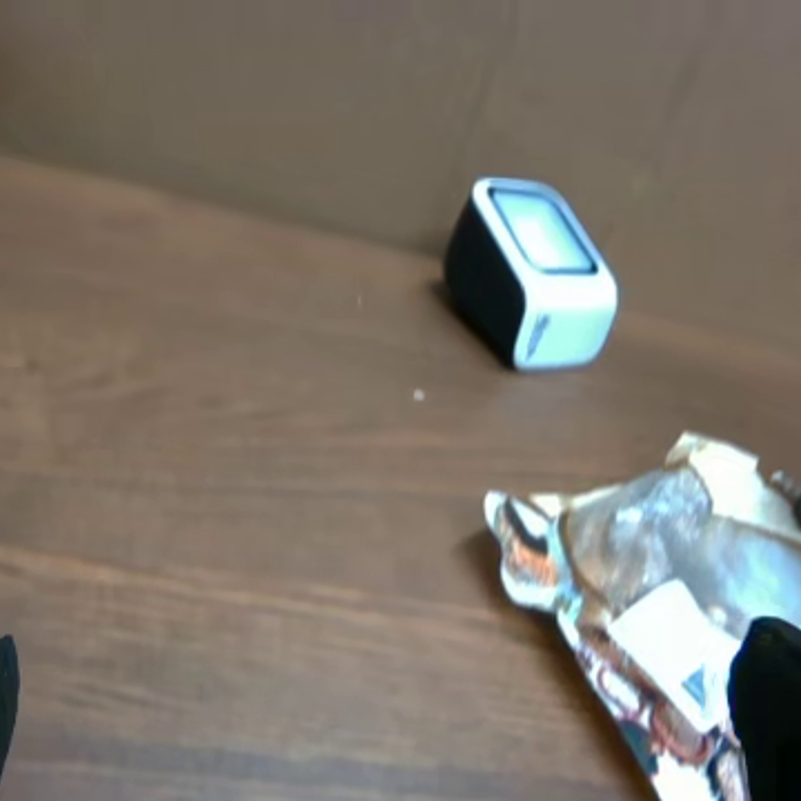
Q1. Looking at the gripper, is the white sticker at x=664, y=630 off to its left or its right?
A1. Right

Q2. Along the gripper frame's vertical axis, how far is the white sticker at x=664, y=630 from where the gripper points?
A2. Down by 13.5 centimetres

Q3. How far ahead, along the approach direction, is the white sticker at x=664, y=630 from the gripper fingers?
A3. 14.6 centimetres

